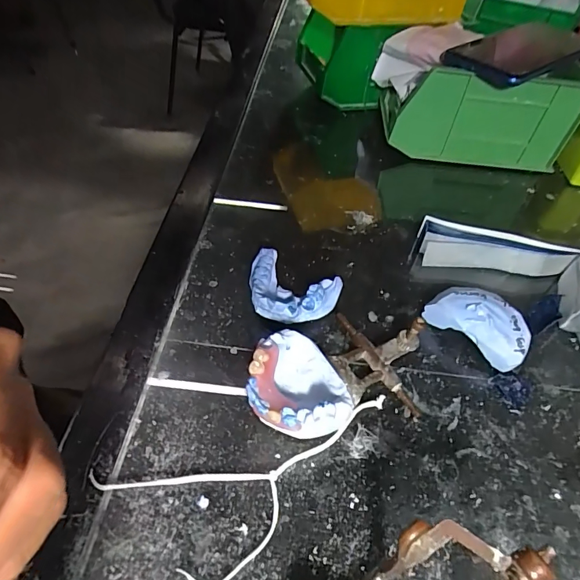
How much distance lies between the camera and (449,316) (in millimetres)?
264

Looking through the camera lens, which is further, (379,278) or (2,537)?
(379,278)

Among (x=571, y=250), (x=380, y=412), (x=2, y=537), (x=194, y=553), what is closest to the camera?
(x=2, y=537)

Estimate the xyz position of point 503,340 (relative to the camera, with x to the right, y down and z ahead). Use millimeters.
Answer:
(129, 30, 249)

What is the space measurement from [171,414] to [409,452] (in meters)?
0.133

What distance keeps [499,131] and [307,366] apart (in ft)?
1.021

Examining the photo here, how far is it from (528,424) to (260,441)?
0.155 meters

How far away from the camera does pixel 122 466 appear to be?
0.212 m

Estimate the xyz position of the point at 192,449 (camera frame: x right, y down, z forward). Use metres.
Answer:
(-0.052, 0.085, 0.221)

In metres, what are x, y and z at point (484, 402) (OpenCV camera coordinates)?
(0.116, 0.067, 0.247)

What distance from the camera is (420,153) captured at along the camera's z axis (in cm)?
41.1

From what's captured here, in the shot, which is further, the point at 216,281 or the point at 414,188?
the point at 414,188

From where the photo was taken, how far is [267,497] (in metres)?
0.204

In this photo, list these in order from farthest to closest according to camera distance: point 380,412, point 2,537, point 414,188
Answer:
point 414,188
point 380,412
point 2,537

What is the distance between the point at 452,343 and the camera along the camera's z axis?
0.272 m

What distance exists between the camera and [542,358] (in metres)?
0.275

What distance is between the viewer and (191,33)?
2438mm

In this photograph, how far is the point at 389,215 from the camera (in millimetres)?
493

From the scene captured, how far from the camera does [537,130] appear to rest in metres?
0.383

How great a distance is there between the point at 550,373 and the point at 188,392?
0.745 feet

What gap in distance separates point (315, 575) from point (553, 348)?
211mm

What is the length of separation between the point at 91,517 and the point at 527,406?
243 millimetres

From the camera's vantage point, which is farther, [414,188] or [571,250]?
[414,188]
